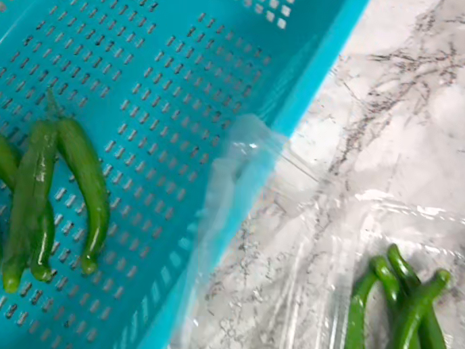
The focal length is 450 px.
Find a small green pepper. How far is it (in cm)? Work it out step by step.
Location: (74, 141)
Edge pixels: (73, 119), (98, 253)
Size in the image = √((98 - 73)² + (253 - 119)²) = 136 px
True size ≈ 8.9 cm
Distance = focal length × true size / size in the image = 450 × 8.9 / 136 = 29.4 cm
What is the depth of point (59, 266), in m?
0.311
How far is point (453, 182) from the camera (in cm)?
35.1
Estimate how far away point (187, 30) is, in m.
0.361
